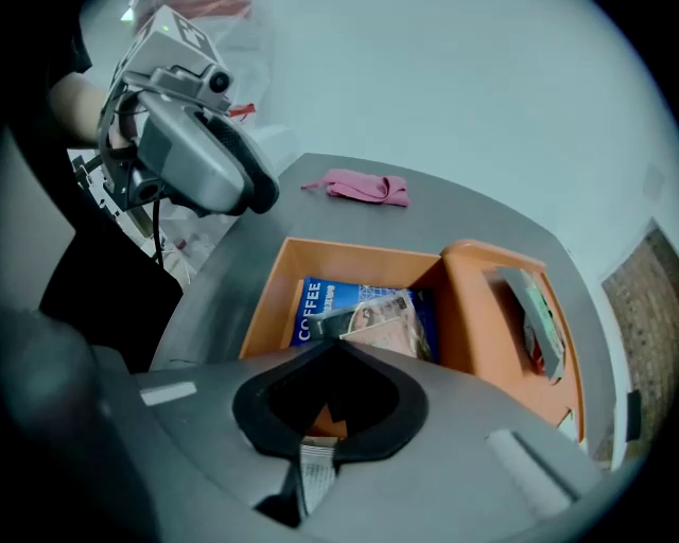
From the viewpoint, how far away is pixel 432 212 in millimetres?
272

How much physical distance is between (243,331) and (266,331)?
5.4 cm

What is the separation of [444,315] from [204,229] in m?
0.384

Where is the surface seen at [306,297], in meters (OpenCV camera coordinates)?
(-0.028, 0.029, 0.138)

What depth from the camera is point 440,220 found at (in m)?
0.260

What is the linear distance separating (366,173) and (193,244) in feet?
1.433

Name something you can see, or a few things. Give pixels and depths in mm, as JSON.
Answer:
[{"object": "small pale packet", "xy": [384, 323], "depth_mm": 121}, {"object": "blue coffee pack", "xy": [309, 311], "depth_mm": 130}]

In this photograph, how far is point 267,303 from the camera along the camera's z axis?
3.63 inches

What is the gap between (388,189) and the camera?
0.244m

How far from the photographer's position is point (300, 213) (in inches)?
9.17

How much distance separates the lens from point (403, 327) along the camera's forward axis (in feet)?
0.395

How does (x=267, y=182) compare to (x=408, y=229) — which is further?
(x=408, y=229)

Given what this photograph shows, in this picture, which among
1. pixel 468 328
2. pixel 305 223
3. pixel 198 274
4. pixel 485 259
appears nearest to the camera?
pixel 468 328

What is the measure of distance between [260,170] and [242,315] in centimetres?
12.3

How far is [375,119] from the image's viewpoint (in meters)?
0.336

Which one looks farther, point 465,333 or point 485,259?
point 485,259

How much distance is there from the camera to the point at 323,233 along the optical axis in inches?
8.20

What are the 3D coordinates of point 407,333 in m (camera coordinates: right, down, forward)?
(0.056, 0.055, 0.118)
